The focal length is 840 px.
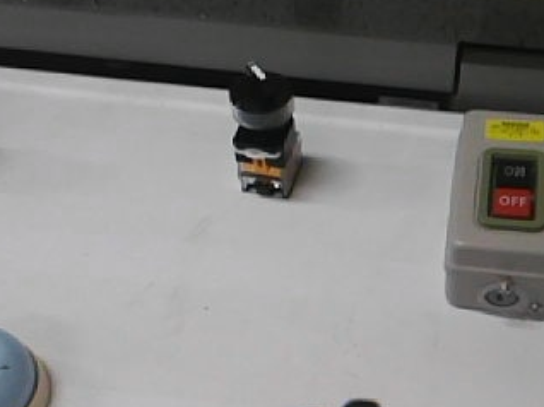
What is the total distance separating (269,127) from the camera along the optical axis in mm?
454

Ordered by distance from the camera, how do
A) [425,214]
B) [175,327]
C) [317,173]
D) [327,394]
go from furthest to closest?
[317,173]
[425,214]
[175,327]
[327,394]

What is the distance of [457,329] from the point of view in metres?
0.413

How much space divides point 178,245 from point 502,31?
216 millimetres

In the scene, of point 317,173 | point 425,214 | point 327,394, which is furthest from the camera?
point 317,173

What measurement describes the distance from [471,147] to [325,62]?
13.2 centimetres

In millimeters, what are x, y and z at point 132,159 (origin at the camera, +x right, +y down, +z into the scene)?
(-84, -26, 519)

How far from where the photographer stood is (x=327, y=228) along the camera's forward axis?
0.468 m

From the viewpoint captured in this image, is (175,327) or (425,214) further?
(425,214)

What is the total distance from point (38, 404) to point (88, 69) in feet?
0.870

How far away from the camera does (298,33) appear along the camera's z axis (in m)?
0.509

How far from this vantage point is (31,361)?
0.397 metres

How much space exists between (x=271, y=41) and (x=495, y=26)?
13.4 centimetres

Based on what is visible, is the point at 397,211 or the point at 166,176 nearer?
the point at 397,211

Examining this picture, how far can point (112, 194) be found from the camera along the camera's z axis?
500 millimetres

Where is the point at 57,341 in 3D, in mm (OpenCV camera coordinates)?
(-107, 69, 429)

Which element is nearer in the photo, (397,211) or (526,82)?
(397,211)

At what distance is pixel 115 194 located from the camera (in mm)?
500

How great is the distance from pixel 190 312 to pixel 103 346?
0.046 metres

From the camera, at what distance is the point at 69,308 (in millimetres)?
443

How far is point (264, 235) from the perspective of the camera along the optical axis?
1.538 feet

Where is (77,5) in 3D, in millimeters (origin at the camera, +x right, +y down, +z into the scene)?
(-118, -121, 536)

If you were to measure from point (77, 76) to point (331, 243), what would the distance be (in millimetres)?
227
